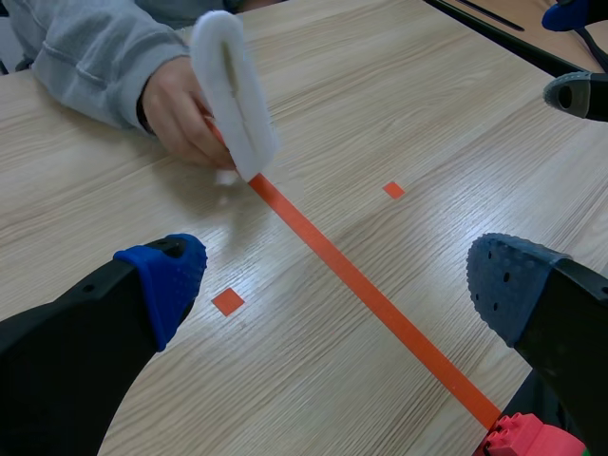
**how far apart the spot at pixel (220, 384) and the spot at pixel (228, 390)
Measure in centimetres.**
about 0.8 cm

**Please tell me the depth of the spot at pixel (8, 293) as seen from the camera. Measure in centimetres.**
about 29.1 cm

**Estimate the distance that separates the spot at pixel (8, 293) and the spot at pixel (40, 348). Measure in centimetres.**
about 29.5 cm

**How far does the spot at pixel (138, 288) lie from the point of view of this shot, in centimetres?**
about 9.0 cm

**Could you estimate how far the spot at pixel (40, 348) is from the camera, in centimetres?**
about 6.5 cm

